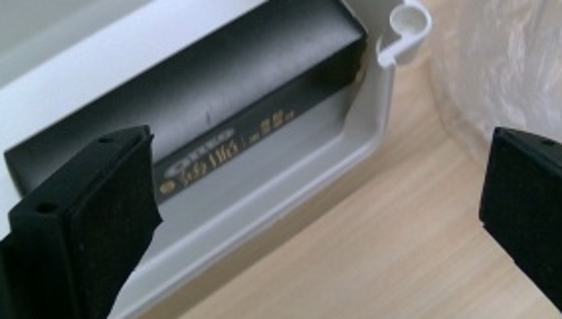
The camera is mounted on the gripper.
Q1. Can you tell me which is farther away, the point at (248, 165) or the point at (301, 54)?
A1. point at (248, 165)

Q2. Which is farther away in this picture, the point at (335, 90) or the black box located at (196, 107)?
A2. point at (335, 90)

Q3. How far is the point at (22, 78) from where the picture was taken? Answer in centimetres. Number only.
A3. 28.5

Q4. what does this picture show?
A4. it's a close view from a gripper of a black box with gold lettering inside a white plastic container on a wooden surface.

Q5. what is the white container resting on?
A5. a light wood surface

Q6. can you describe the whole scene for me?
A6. a long black box with gold lettering on its side is sitting in a white plastic container on a light wood surface. some clear crinkly plastic is at the top right. two black gripper fingers poke in from the left and right edges.

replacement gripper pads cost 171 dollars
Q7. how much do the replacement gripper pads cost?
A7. they cost 171 dollars.

